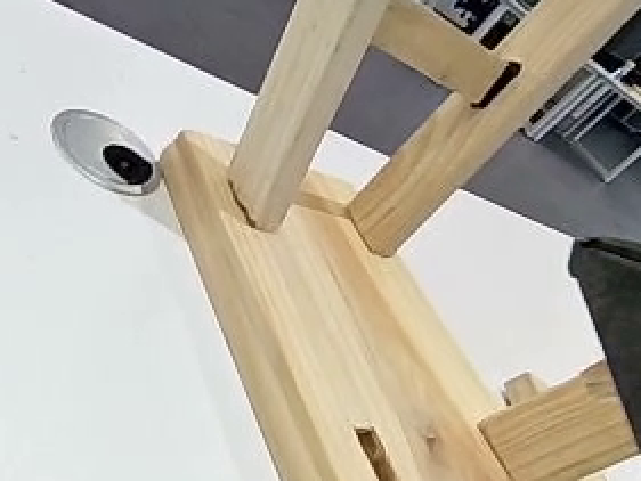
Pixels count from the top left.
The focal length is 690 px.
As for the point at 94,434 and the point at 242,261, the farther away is the point at 242,261.
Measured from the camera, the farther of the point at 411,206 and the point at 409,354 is the point at 411,206.
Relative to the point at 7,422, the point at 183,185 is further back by 12.9cm.
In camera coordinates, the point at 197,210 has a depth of 30.6cm.
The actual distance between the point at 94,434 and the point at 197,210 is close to 12.7cm.
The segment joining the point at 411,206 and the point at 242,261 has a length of 13.2cm.
